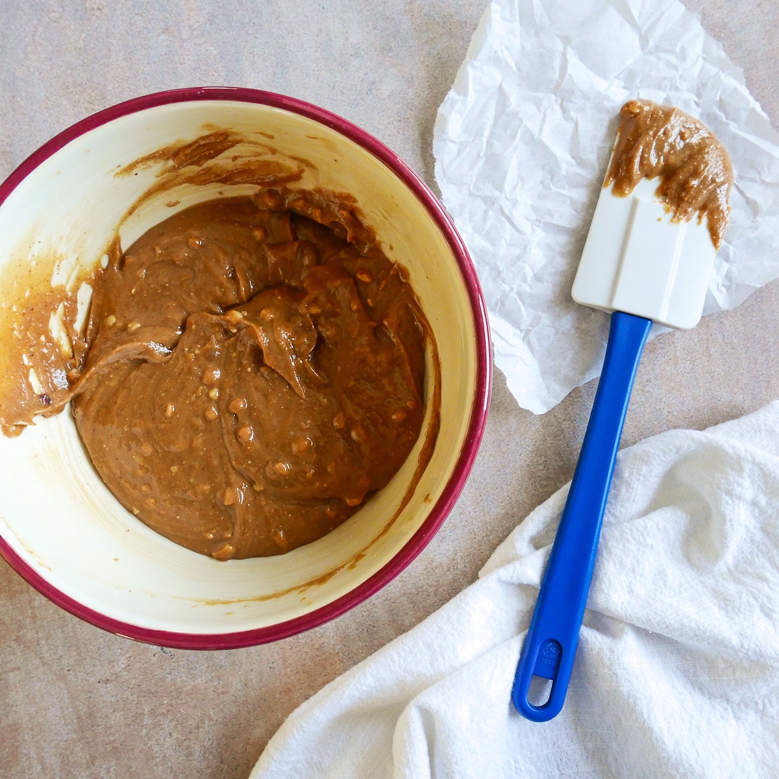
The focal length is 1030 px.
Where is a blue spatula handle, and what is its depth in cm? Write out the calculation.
Pixel: (580, 530)
Edge pixels: (533, 717), (632, 318)
Span in pixels = √((632 − 533)² + (717 − 318)²) = 411 px
Real span ≈ 17.1 cm
Distance from the camera = focal length × real span / span in pixels = 1030 × 17.1 / 411 = 42.9 cm
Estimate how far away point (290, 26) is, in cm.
44.0
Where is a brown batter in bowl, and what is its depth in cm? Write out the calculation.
Pixel: (250, 375)
Edge pixels: (178, 541), (324, 198)
Span in pixels = √((324 − 178)² + (541 − 198)²) = 373 px
Real span ≈ 14.6 cm
Distance from the camera = focal length × real span / span in pixels = 1030 × 14.6 / 373 = 40.3 cm
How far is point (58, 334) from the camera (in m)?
0.403
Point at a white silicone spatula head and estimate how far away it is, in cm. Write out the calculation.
Pixel: (644, 260)
Edge pixels: (594, 217), (702, 310)
Span in pixels = √((702 − 594)² + (310 − 217)²) = 143 px
Real span ≈ 6.0 cm
Distance from the camera = focal length × real span / span in pixels = 1030 × 6.0 / 143 = 43.2 cm
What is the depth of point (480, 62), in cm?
43.1
